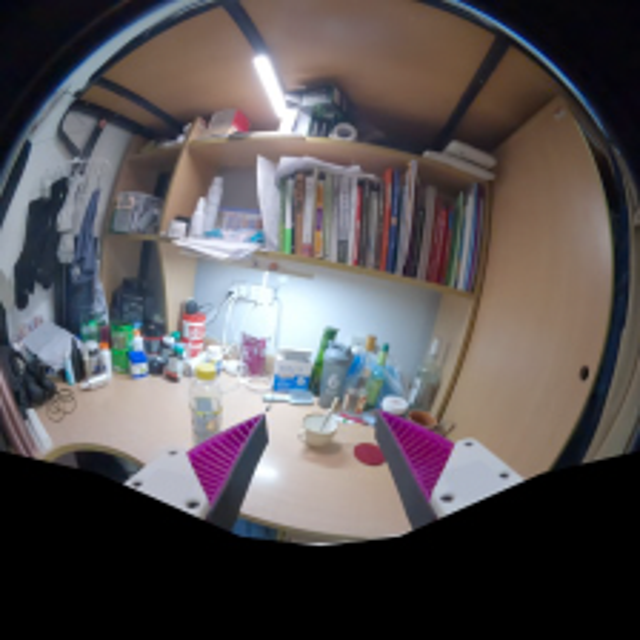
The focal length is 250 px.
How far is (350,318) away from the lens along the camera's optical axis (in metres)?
1.084

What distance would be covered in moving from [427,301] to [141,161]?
4.715 ft

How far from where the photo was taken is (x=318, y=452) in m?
0.594

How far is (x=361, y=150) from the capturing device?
0.592 m

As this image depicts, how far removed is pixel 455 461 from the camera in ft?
0.253

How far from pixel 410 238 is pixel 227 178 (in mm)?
866

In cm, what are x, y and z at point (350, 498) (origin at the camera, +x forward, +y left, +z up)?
(44.4, -6.3, -39.9)

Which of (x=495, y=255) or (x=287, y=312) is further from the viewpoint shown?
(x=287, y=312)

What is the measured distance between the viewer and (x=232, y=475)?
8.3cm

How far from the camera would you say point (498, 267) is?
0.540 metres

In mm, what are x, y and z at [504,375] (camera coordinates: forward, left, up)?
(448, -421, -132)

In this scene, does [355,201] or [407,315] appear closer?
[355,201]

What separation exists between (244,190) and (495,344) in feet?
3.631

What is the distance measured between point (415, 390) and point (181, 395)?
759 mm

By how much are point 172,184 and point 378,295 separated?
3.067 feet

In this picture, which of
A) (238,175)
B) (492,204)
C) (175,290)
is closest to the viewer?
(492,204)

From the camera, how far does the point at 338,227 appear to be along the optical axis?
0.687 m

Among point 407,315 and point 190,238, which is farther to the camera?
point 407,315

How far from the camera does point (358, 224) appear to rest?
0.675m

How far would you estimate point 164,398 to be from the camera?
62.8 cm

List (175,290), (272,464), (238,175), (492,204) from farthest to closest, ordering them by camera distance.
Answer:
1. (238,175)
2. (175,290)
3. (492,204)
4. (272,464)

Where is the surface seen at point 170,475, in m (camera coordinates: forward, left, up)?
(0.068, 0.059, -0.061)

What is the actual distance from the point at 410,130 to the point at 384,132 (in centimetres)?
10.1
